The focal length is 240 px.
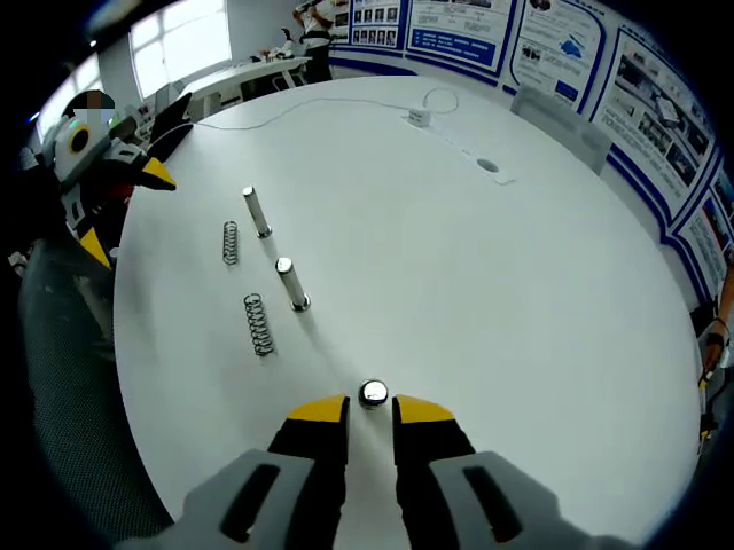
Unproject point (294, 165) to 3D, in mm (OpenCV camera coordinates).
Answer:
(-109, -165, 302)

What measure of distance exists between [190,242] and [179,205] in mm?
103

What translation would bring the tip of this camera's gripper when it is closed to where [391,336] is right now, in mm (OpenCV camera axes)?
(12, -19, 60)

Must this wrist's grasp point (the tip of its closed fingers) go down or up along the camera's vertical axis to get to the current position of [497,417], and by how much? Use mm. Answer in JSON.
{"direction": "down", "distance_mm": 47}

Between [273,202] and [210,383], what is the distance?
0.21 metres

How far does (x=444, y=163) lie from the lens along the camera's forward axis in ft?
1.07

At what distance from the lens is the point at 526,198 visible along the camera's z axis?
0.995ft

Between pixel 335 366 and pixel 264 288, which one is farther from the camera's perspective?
pixel 264 288

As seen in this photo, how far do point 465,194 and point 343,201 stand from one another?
159 mm

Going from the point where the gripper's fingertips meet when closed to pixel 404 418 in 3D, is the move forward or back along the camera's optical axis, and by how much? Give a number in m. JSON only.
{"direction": "back", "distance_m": 0.048}

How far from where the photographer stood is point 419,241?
0.24 m

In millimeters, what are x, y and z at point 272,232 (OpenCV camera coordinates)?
(-104, -52, 235)

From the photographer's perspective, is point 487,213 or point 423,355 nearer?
point 423,355

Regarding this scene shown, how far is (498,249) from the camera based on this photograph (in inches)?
9.48

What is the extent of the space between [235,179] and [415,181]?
0.26m

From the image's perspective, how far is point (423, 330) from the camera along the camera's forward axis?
7.45 inches

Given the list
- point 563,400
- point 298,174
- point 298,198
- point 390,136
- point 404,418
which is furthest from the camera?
point 390,136

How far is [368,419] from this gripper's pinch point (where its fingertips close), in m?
0.04

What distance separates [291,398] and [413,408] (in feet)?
0.36

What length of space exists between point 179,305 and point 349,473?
215 mm

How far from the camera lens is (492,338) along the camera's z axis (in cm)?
18.7

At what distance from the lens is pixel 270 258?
0.715 ft

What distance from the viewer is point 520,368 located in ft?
0.57

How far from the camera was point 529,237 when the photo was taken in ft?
0.84

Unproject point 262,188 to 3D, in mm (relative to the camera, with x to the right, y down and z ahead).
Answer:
(-142, -121, 274)

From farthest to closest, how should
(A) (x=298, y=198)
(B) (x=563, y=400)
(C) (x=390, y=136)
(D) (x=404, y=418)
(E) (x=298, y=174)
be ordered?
(C) (x=390, y=136) → (E) (x=298, y=174) → (A) (x=298, y=198) → (B) (x=563, y=400) → (D) (x=404, y=418)

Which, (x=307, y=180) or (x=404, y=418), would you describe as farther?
(x=307, y=180)
